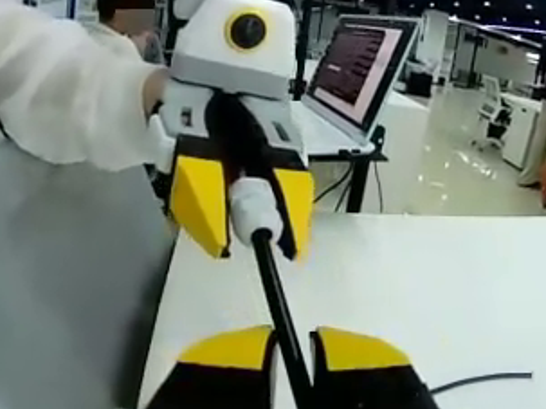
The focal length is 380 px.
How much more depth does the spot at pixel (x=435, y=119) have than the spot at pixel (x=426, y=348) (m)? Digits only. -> 4.49
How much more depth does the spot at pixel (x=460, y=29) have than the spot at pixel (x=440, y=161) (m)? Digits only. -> 1.09
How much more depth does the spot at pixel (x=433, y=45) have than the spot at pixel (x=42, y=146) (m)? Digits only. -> 4.78
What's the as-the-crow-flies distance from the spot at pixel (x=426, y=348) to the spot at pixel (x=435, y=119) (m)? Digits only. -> 5.14
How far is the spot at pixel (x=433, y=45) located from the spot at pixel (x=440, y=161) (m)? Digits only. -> 2.47
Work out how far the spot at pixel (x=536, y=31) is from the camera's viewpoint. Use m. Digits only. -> 4.51
